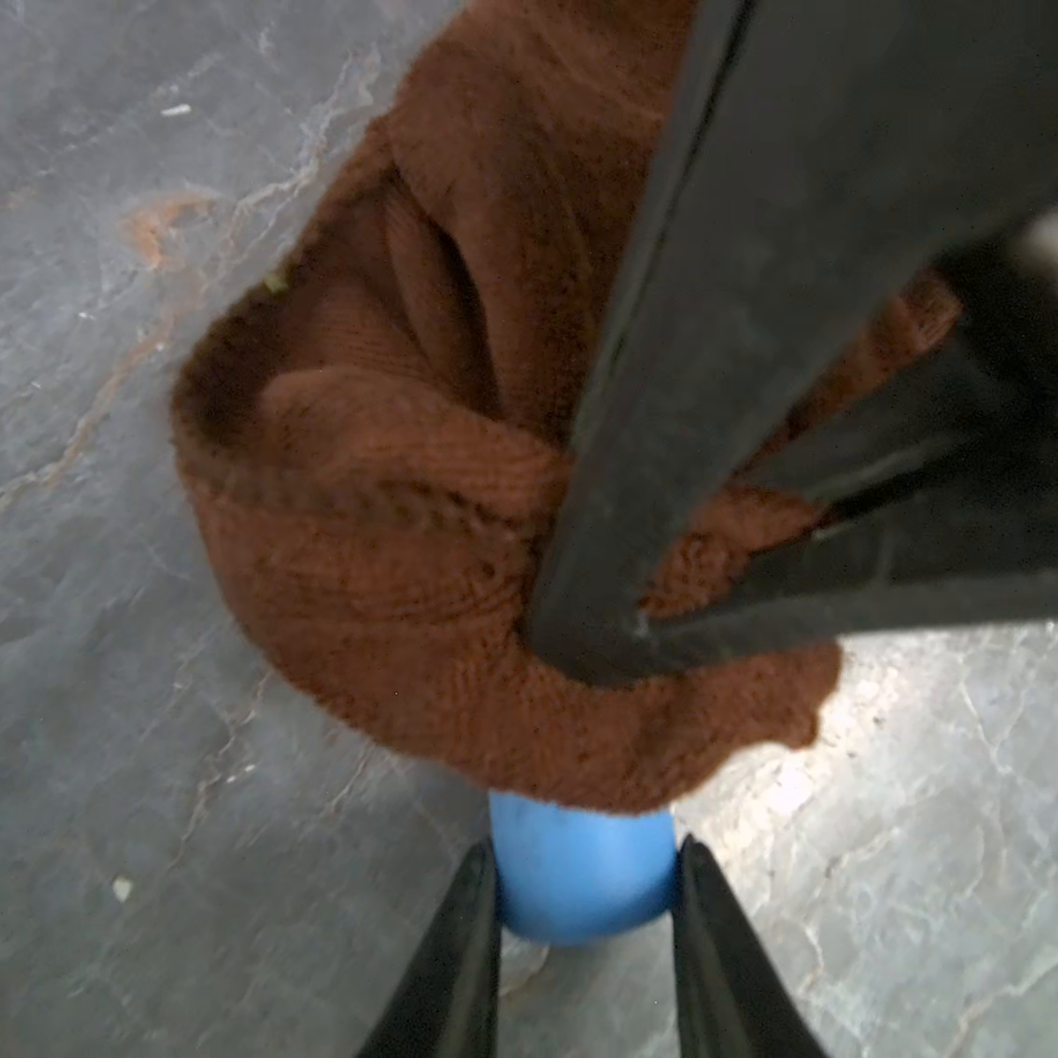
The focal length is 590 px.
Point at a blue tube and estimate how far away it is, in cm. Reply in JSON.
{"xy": [586, 868], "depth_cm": 8.0}
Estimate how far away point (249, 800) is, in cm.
10.7
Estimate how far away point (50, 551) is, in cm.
11.0
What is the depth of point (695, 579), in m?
0.07
